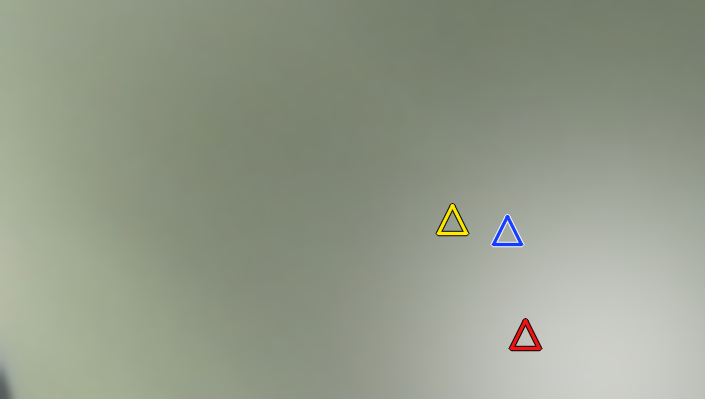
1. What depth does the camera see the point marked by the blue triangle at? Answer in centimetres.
4.1 cm
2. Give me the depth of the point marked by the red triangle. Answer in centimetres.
4.4 cm
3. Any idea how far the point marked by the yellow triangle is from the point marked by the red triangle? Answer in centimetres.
0.8 cm
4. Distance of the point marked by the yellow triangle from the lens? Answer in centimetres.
4.1 cm
